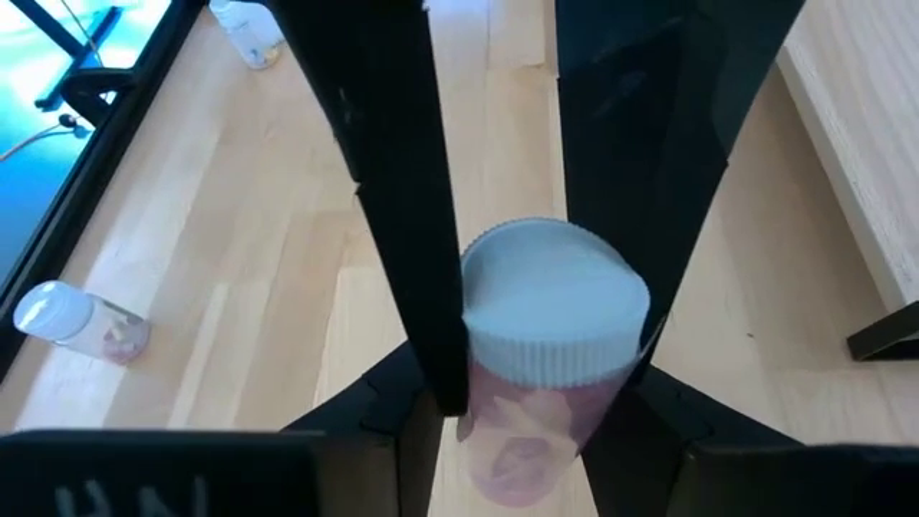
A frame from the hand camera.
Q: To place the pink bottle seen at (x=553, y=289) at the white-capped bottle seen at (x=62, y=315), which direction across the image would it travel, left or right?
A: Left
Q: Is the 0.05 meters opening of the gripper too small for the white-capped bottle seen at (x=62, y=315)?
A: No
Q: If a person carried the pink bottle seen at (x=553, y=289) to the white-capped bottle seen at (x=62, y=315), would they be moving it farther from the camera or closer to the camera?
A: Farther
